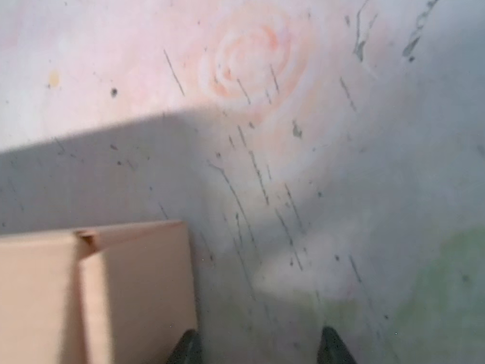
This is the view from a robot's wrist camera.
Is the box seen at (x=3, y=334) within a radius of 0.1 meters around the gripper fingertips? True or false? True.
